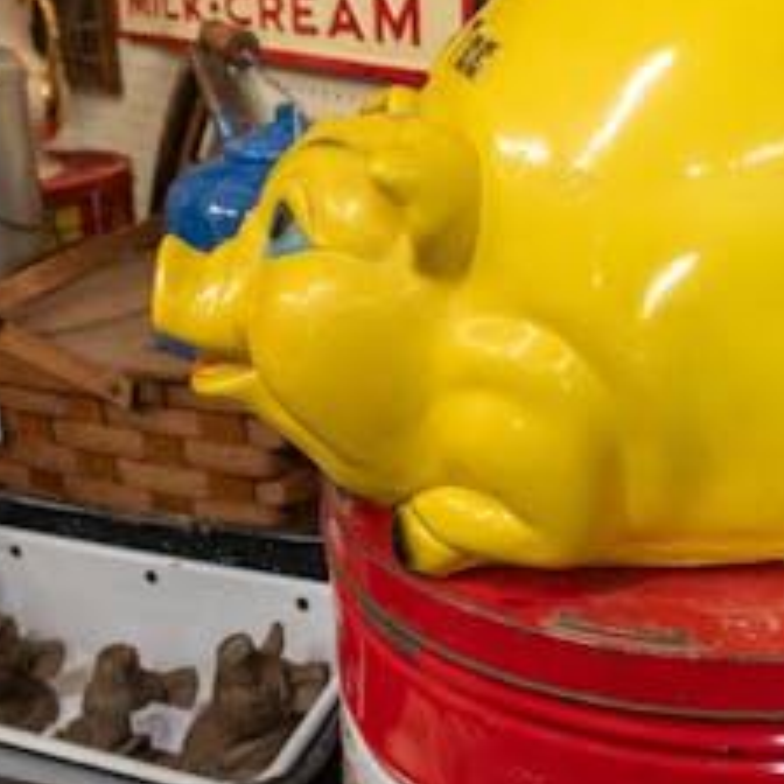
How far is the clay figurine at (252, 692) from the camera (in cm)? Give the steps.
Edge pixels: (282, 625), (182, 769)
Actual size: about 11.0 cm
Apparent size = sqrt((282 - 182)^2 + (769 - 625)^2) = 175 px
Focal length: about 1180 px
Depth = focal length * actual size / apparent size = 1180 * 11.0 / 175 = 74.2 cm
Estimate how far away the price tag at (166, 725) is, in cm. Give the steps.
Edge pixels: (131, 716), (187, 733)
Actual size: about 4.1 cm
Apparent size = sqrt((187 - 131)^2 + (733 - 716)^2) = 59 px
Depth = focal length * actual size / apparent size = 1180 * 4.1 / 59 = 82.0 cm
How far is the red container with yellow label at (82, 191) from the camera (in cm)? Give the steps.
Edge pixels: (75, 148), (75, 244)
Actual size: about 10.1 cm
Apparent size = 244 - 148 = 96 px
Depth = focal length * actual size / apparent size = 1180 * 10.1 / 96 = 124.1 cm
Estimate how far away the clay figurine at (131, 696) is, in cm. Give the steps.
Edge pixels: (90, 668), (193, 704)
Actual size: about 7.4 cm
Apparent size = sqrt((193 - 90)^2 + (704 - 668)^2) = 109 px
Depth = focal length * actual size / apparent size = 1180 * 7.4 / 109 = 80.1 cm
